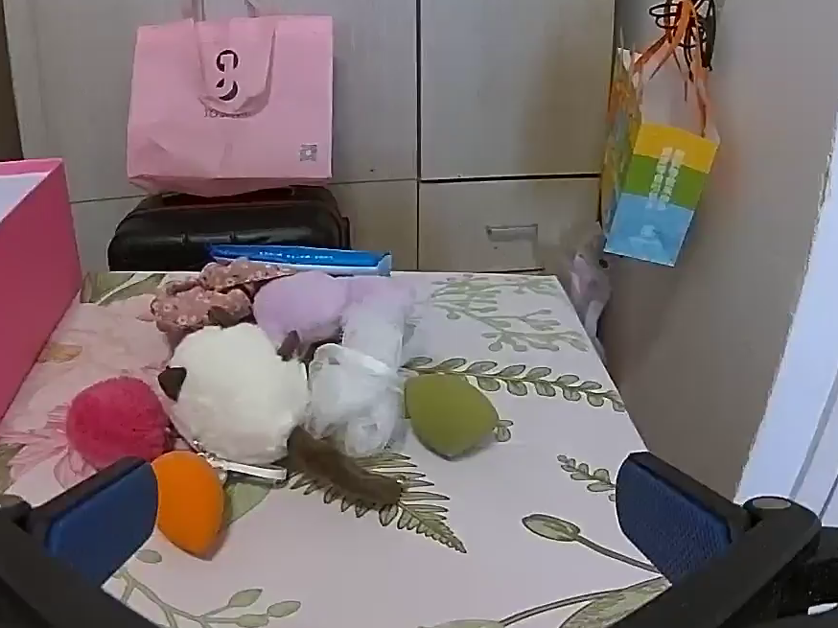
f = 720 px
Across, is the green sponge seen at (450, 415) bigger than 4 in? no
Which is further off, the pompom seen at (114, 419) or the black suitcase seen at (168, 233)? the black suitcase
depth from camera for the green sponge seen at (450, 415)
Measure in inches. roughly 14.9 in
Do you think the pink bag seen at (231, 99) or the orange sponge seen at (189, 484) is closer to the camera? the orange sponge
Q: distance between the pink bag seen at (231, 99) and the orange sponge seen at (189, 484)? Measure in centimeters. roughly 80.9 cm
